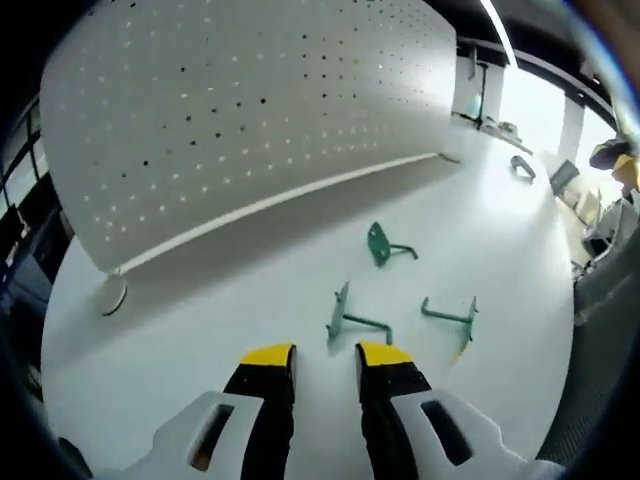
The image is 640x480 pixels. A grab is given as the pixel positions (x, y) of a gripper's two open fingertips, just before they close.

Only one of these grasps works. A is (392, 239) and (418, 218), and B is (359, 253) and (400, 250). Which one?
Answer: B

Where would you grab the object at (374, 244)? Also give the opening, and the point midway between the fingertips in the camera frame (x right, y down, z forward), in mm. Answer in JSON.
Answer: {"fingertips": [[359, 261], [394, 232]], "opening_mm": 56, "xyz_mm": [50, 1, 189]}

